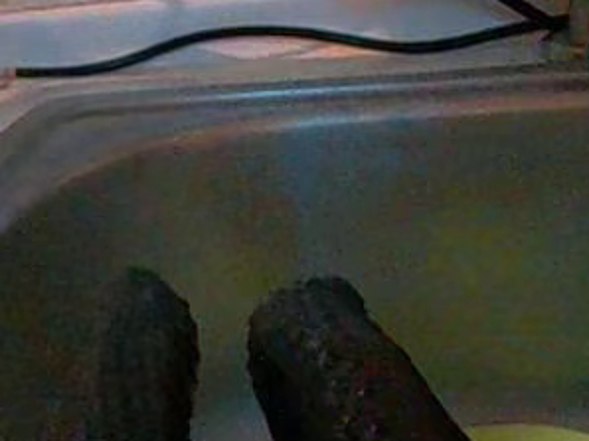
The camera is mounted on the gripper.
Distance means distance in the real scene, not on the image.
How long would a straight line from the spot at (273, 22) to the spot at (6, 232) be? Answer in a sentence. In the real scene, the spot at (273, 22) and the spot at (6, 232) are separated by 20.3 centimetres, point to point.
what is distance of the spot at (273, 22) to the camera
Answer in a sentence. The z-distance from the camera to the spot at (273, 22) is 41.3 centimetres.
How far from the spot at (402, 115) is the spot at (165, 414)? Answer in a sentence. A straight line from the spot at (165, 414) to the spot at (402, 115) would be 28.1 centimetres long.
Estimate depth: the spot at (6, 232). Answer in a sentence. The camera is separated from the spot at (6, 232) by 26.5 centimetres.
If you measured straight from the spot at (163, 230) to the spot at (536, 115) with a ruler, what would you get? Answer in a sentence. From the spot at (163, 230) to the spot at (536, 115) it is 15.8 centimetres.
